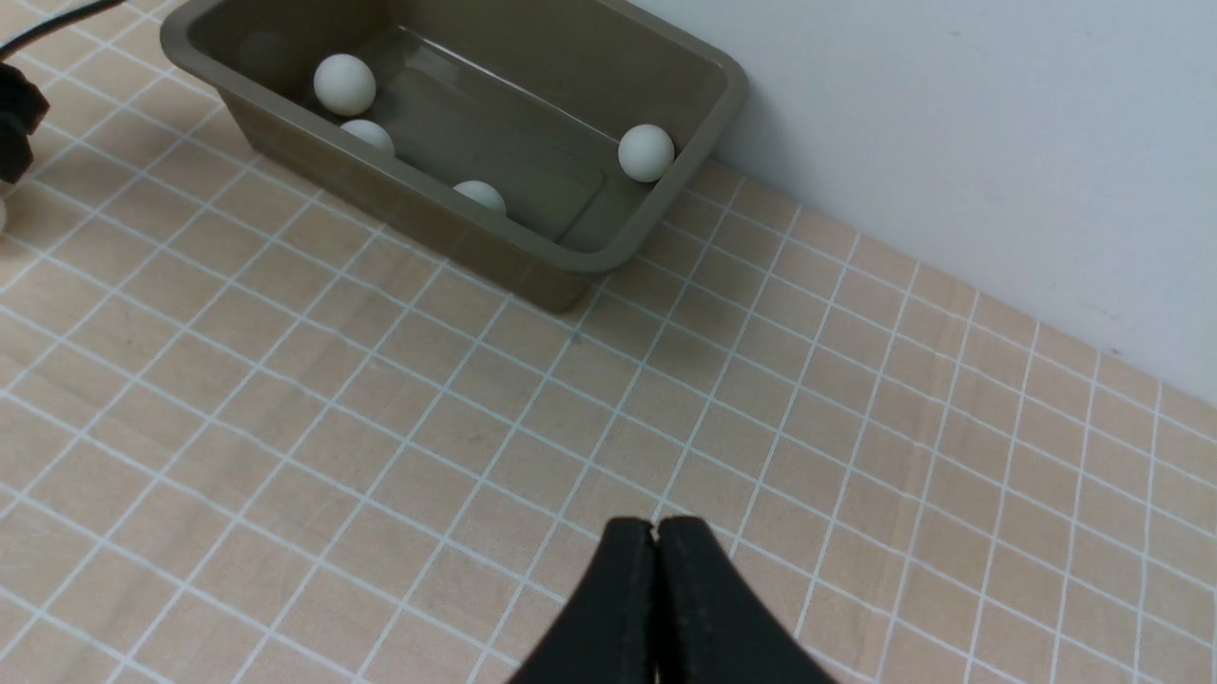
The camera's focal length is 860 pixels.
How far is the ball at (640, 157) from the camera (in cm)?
59.4
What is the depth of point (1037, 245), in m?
0.593
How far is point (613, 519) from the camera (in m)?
0.487
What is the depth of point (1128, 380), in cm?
61.8
